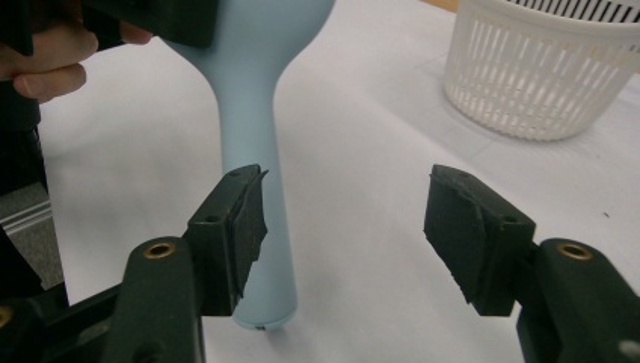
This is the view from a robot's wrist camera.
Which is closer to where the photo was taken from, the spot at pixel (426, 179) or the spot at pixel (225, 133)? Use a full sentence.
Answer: In the comparison between the spot at pixel (426, 179) and the spot at pixel (225, 133), the closer to the camera is the spot at pixel (225, 133).
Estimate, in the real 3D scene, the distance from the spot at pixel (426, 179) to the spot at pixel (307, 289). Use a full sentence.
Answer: The estimated distance from the spot at pixel (307, 289) to the spot at pixel (426, 179) is 11.6 cm.
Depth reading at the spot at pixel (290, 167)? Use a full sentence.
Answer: The z-distance from the camera to the spot at pixel (290, 167) is 25.0 cm.
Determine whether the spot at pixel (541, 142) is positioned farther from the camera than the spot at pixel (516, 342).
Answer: yes
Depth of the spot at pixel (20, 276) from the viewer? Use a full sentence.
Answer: The distance between the lens and the spot at pixel (20, 276) is 35.4 cm.
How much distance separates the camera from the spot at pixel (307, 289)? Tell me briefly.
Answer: The depth of the spot at pixel (307, 289) is 18.3 cm.
